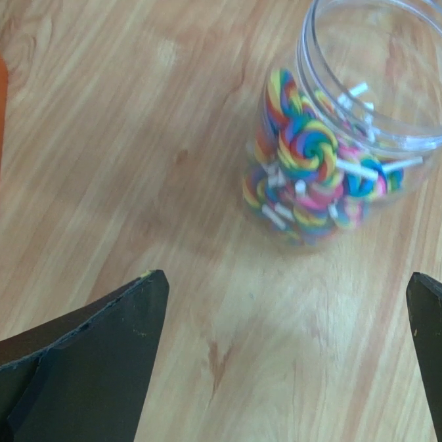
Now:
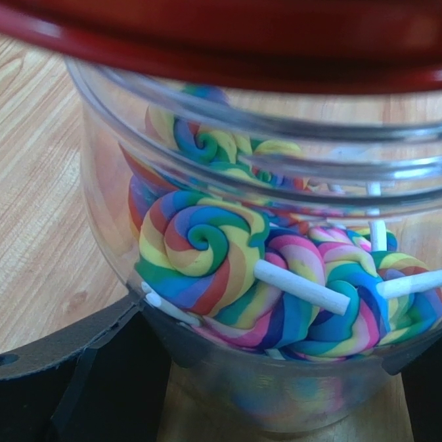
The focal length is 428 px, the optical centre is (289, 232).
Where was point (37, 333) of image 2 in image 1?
[160, 172]
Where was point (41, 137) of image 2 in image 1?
[135, 22]
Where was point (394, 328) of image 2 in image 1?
[391, 188]
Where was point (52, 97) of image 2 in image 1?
out of view
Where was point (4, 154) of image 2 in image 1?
[110, 32]
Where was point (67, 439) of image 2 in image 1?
on the gripper
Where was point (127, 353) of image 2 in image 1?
on the gripper
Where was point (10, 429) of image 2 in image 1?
on the gripper
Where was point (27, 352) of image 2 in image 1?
on the gripper
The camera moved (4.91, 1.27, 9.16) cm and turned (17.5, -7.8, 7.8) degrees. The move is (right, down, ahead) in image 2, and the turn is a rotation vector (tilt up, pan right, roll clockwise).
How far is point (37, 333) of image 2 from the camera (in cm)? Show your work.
Match in image 1: (160, 172)
Lens distortion: small
With the camera's turn undone = (160, 172) rotated by (-17.5, 7.8, -7.8) degrees = (223, 317)
Parallax in x = 223 - 37 = 186 px
Pixels from centre = 223 - 289 = -66 px
Depth = (focal length * move right - pixels from centre * move ahead) / parallax = (428 * 4.91 - (-66) * 9.16) / 186 = (2101.48 - (-604.56)) / 186 = 2706.04 / 186 = 14.5 cm
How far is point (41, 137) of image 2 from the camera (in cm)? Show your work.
Match in image 1: (135, 22)
Lens distortion: small
With the camera's turn undone = (135, 22) rotated by (-17.5, 7.8, -7.8) degrees = (193, 187)
Parallax in x = 193 - 41 = 152 px
Pixels from centre = 193 - 289 = -96 px
Depth = (focal length * move right - pixels from centre * move ahead) / parallax = (428 * 4.91 - (-96) * 9.16) / 152 = (2101.48 - (-879.36)) / 152 = 2980.84 / 152 = 19.6 cm
